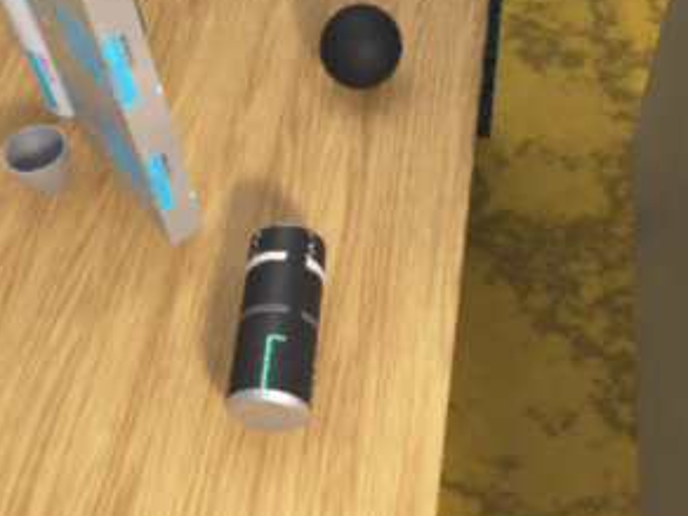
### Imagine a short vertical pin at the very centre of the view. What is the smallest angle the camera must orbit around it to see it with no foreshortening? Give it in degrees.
54 deg

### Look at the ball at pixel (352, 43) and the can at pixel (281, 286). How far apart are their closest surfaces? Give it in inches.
6.2 inches

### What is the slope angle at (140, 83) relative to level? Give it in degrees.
90 deg

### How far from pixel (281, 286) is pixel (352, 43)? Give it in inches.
8.9 inches

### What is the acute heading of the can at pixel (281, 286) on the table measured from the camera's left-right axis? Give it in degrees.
86 deg

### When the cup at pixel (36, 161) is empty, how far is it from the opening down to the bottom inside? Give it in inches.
1.3 inches

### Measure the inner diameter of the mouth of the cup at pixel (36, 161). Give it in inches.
1.9 inches

